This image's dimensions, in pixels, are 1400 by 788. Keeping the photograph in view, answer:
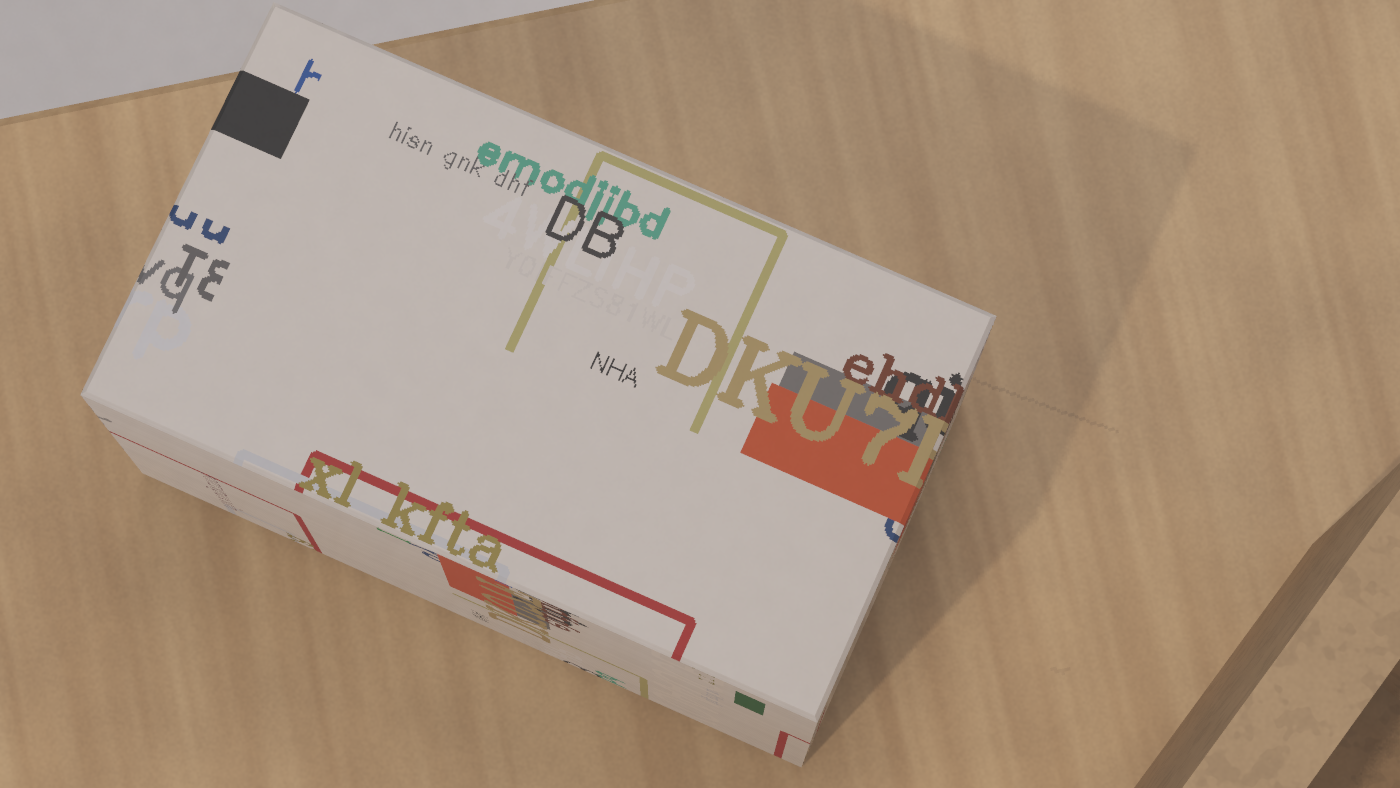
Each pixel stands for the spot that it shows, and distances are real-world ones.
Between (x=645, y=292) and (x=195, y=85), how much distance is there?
0.398ft

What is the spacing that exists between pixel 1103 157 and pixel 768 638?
13.5 cm

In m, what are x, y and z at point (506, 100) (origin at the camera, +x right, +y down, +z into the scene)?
(-0.035, -0.053, 0.652)

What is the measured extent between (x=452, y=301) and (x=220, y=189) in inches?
1.63

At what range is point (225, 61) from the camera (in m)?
1.313

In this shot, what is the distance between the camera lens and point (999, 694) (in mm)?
631

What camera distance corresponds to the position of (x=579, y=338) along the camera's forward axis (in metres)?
0.571

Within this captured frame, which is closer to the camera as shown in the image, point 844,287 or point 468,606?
point 844,287

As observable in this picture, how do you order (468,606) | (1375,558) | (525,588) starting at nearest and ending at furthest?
(1375,558) < (525,588) < (468,606)

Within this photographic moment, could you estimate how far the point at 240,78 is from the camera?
22.81 inches

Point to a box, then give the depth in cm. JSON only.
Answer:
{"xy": [536, 381], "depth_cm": 57.0}

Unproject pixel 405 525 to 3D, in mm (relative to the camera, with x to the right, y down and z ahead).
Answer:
(-46, 21, 565)

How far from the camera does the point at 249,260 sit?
57.3 cm

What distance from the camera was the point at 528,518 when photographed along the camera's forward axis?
22.26 inches

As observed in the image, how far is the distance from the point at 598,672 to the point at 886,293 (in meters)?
0.094

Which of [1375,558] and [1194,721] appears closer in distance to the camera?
[1375,558]

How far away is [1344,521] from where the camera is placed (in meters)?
0.592

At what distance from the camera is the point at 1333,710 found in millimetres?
510
